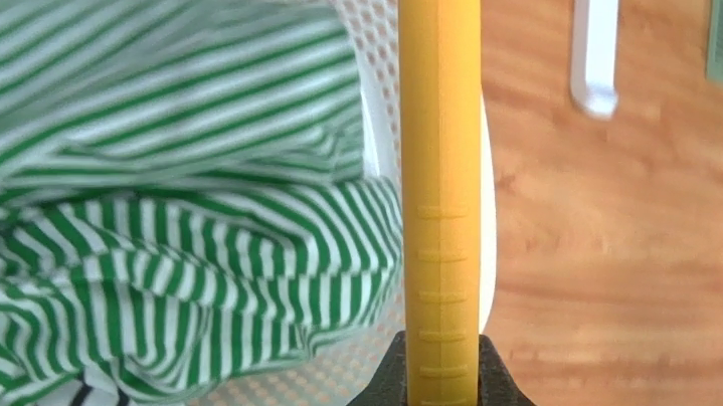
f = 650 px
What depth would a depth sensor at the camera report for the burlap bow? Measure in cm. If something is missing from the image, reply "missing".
missing

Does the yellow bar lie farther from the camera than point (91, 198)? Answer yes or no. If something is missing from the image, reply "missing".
no

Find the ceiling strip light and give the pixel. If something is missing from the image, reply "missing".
missing

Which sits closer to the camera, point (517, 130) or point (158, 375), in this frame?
point (158, 375)

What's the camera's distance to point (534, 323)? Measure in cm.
approximately 49.4 centimeters

